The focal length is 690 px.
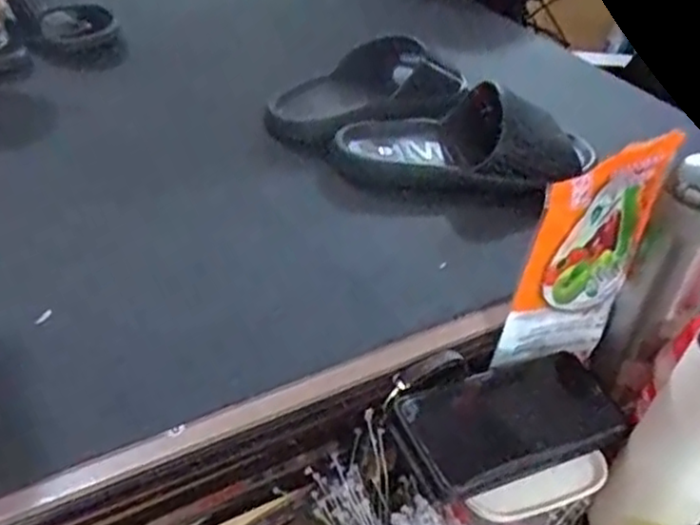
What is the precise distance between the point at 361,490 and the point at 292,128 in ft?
1.182

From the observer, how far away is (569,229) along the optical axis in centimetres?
47.9

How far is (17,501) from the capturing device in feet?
1.161

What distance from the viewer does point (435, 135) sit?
69.5 cm

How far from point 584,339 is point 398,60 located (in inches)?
13.76

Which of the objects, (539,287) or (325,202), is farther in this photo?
(325,202)

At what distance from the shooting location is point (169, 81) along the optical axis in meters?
0.791

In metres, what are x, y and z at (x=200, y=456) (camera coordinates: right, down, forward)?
(-0.091, 0.119, 0.417)

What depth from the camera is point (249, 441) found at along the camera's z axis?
435 mm

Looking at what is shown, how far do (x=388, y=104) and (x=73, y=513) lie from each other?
1.625 ft

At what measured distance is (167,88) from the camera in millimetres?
773

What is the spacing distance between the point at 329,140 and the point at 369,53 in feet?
0.405

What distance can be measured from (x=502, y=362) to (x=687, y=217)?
0.170m

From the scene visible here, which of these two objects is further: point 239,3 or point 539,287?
point 239,3

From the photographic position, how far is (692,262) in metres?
0.536

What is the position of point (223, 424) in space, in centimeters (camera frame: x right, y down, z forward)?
(-7.7, 9.9, 41.8)

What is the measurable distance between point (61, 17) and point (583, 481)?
0.703 metres

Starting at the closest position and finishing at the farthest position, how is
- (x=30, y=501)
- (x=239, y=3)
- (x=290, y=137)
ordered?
(x=30, y=501) → (x=290, y=137) → (x=239, y=3)

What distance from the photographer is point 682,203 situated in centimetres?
51.4

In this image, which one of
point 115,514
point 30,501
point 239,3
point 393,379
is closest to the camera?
point 30,501

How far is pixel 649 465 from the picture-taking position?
1.513 feet

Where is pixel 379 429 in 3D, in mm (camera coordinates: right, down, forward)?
(21, 116, 480)

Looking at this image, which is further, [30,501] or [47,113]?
[47,113]
